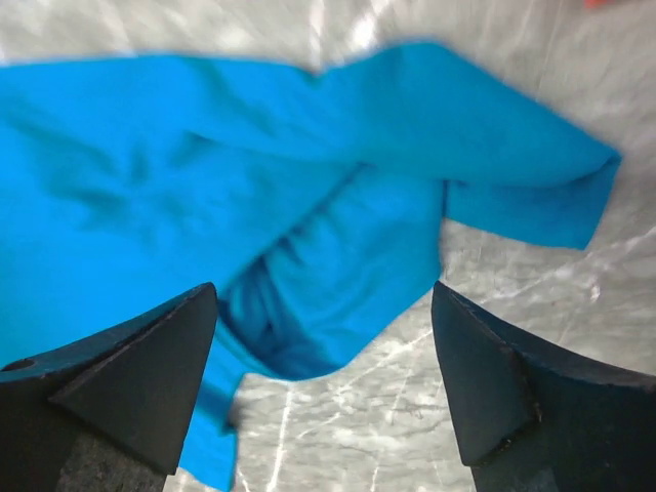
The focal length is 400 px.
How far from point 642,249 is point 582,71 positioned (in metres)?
0.10

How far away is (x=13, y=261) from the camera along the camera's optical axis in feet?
1.10

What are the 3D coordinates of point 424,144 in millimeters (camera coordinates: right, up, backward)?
(43, 49, -197)

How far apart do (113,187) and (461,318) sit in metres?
0.27

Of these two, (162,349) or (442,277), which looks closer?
(162,349)

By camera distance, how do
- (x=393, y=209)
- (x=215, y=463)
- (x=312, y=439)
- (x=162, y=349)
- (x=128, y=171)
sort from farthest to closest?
1. (x=215, y=463)
2. (x=312, y=439)
3. (x=128, y=171)
4. (x=393, y=209)
5. (x=162, y=349)

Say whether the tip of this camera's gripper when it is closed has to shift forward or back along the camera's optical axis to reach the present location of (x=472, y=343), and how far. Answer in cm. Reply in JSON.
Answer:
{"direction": "back", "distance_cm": 4.6}

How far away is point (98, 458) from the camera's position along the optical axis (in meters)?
0.08

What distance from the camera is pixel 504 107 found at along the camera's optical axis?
18.9cm

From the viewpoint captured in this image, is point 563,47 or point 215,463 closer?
point 563,47

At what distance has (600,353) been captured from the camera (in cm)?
22.6

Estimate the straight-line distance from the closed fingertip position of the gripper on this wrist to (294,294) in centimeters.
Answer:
11.7

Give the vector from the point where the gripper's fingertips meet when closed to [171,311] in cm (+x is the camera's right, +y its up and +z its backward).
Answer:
(-4.1, 0.0, 3.6)

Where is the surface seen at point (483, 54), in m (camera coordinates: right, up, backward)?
(0.074, 0.095, -0.200)

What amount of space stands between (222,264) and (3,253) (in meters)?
0.23

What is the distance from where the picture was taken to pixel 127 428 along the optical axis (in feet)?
0.29

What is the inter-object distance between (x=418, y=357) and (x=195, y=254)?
0.512 feet

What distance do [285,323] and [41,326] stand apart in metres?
0.24

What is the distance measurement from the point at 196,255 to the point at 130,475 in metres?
0.17

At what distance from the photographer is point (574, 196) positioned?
0.657 ft

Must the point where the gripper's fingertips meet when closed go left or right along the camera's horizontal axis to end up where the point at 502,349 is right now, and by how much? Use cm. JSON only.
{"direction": "right", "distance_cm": 4.1}

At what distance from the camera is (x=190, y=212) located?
25.8cm

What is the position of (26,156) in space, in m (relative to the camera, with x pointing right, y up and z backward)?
(-0.230, 0.065, -0.296)

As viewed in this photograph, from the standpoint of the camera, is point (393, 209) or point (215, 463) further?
point (215, 463)

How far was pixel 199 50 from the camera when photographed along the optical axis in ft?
0.79

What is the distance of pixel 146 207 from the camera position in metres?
0.28

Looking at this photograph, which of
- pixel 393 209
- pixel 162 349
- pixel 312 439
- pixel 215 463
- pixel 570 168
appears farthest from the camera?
pixel 215 463
